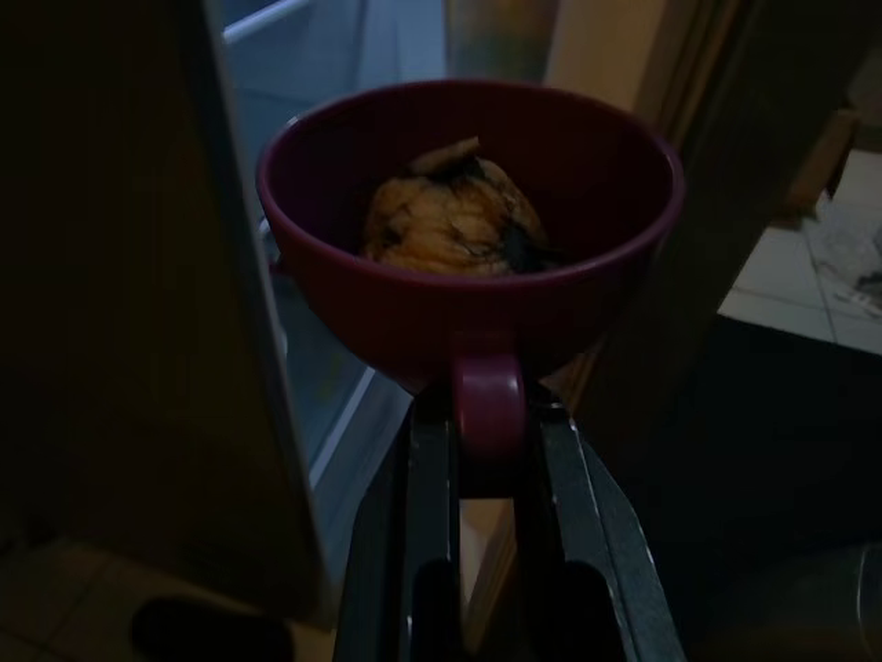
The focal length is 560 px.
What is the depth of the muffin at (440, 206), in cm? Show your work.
Actual size: about 4.3 cm
Opposite edges: (370, 206), (532, 206)
Apparent size = 532 - 370 = 162 px
Distance from the camera = focal length * actual size / apparent size = 560 * 4.3 / 162 = 14.9 cm
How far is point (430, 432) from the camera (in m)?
0.086
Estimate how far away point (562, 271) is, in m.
0.089
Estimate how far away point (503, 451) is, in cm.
8.8
